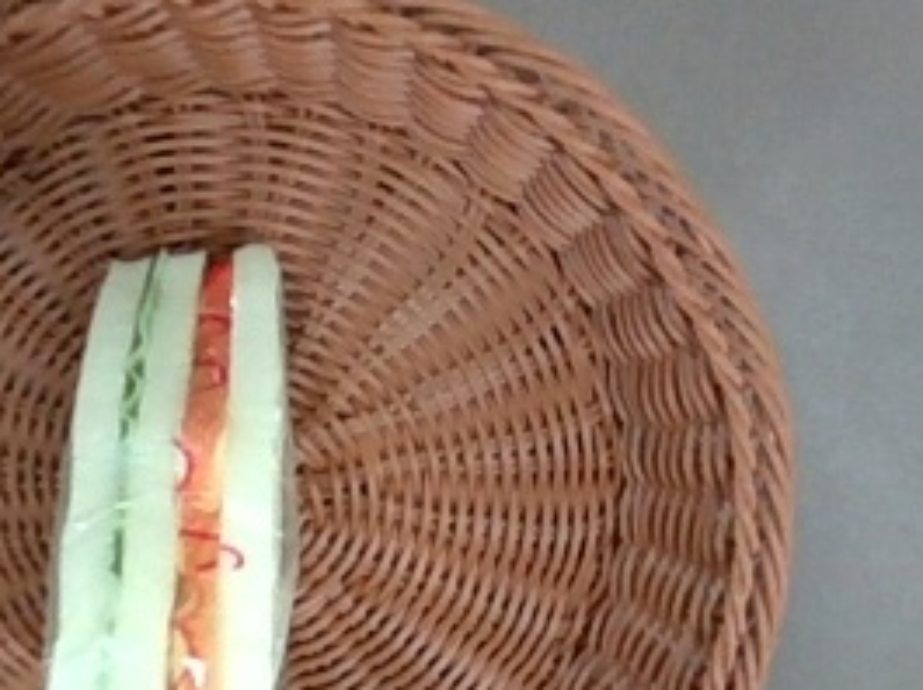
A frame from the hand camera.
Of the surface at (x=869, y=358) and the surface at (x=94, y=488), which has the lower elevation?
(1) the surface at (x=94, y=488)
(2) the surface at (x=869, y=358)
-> (2)
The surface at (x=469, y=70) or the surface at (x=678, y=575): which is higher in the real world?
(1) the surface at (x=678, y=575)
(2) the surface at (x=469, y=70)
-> (2)
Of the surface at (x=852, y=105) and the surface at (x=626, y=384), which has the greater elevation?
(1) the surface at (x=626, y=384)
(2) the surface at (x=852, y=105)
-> (1)
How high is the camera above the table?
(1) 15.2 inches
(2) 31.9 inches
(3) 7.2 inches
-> (1)
